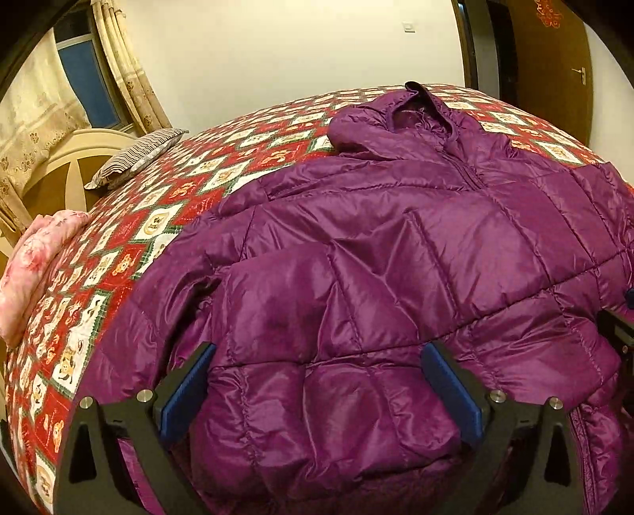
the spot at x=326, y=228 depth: 15.5 cm
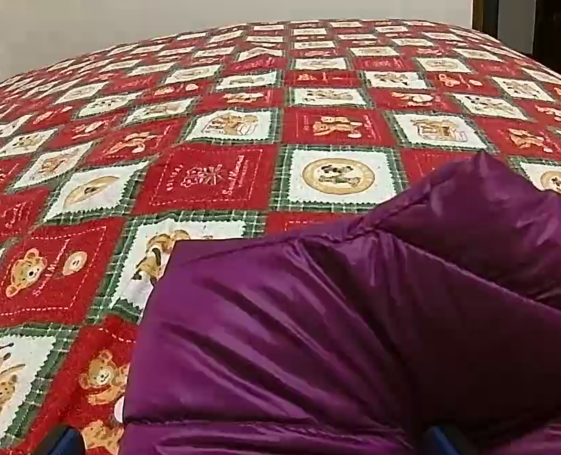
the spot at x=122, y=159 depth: 36.8 cm
